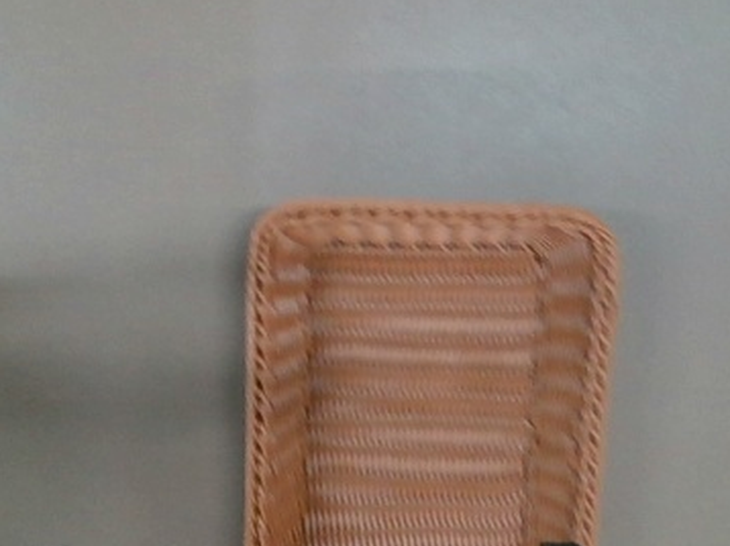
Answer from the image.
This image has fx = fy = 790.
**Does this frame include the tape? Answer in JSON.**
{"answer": false}

